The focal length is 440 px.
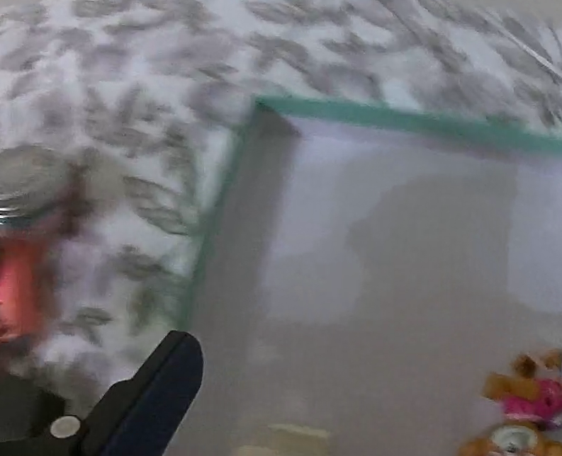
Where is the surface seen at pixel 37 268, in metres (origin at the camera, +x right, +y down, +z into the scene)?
(-0.165, 0.028, 0.260)

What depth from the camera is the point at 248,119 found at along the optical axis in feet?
0.84

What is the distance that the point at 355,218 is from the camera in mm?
245

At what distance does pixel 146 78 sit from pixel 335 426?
0.923ft

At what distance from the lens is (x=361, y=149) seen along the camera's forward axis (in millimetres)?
266

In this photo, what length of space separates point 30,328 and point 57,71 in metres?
0.24

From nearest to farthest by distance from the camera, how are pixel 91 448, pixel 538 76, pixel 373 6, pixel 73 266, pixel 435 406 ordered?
pixel 91 448 < pixel 435 406 < pixel 73 266 < pixel 538 76 < pixel 373 6

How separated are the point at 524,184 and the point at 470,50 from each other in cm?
13.3

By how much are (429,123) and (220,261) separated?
14.6 cm

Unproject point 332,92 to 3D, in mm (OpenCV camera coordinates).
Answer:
(34, -95, 295)

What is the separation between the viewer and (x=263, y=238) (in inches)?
9.70

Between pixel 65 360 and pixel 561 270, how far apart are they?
29.6 centimetres

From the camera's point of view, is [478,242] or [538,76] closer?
[478,242]

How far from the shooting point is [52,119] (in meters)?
0.32

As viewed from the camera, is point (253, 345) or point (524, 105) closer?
point (253, 345)

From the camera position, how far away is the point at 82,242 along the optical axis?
0.27 metres

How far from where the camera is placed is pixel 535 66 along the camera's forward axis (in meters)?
0.29

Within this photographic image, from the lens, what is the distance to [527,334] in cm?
20.0

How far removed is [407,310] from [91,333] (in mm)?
181

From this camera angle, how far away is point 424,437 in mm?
186

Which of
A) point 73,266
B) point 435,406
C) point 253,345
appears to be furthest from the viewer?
point 73,266

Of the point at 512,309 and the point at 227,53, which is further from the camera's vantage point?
the point at 227,53

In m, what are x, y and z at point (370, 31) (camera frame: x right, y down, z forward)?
(0.067, -0.160, 0.324)
